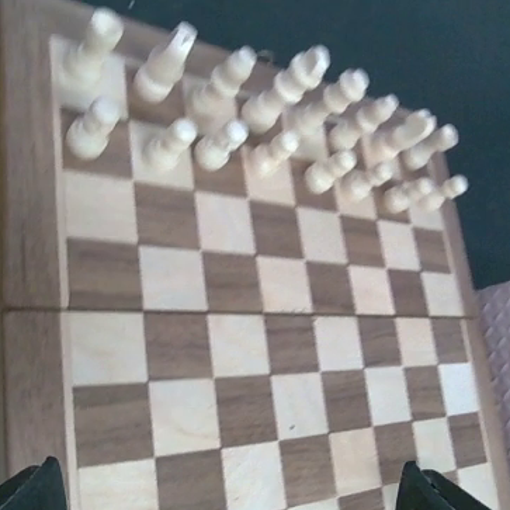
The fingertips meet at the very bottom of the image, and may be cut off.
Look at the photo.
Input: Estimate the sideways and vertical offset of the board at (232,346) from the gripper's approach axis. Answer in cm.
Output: 0.2 cm to the left, 5.1 cm down.
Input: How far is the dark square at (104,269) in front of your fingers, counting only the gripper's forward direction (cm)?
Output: Approx. 13.5 cm.
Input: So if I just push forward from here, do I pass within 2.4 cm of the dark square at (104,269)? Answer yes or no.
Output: no
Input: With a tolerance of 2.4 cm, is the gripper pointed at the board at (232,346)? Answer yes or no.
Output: no
